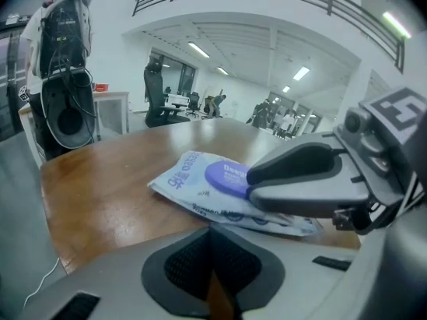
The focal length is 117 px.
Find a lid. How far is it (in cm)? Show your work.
Pixel: (226, 177)
Endpoints: (205, 170), (246, 182)
Size in pixels = sqrt((246 - 205)^2 + (182 - 170)^2) = 43 px
Physical size: about 4.8 cm
Distance = focal length * physical size / size in pixels = 117 * 4.8 / 43 = 13.1 cm
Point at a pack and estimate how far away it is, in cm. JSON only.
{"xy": [190, 180], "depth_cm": 13.0}
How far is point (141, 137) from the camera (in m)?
0.238
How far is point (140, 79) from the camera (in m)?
2.917
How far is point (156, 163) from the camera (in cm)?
17.9
